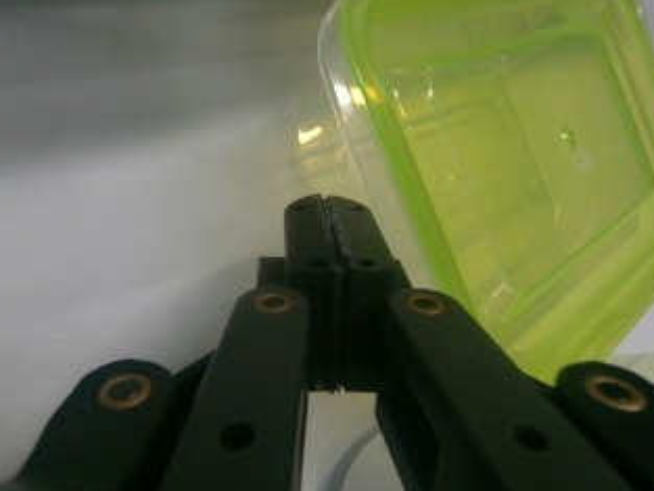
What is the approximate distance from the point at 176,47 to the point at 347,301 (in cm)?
8.9

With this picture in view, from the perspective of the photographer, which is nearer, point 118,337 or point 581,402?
point 581,402

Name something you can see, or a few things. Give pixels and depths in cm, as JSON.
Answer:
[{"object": "green plastic container", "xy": [521, 166], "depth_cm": 20.5}]

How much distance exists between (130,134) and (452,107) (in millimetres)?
126

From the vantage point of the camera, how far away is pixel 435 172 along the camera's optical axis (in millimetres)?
173

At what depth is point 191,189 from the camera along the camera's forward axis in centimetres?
11.9

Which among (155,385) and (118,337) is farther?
(118,337)

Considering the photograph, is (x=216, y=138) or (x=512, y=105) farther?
(x=512, y=105)

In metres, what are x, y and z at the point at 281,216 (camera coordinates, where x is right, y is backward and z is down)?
(-0.014, -0.133, -0.009)

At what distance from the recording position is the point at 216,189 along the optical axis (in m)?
0.123

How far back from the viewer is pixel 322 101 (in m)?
0.146

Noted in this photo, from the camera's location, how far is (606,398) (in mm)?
63

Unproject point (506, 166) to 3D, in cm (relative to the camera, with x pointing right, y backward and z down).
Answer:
(7.6, -19.9, -3.4)

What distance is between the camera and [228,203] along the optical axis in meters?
0.124

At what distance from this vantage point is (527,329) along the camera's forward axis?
0.619 feet

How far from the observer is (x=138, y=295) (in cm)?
10.7

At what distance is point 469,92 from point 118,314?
16.0 centimetres

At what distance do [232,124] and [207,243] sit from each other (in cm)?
3.6
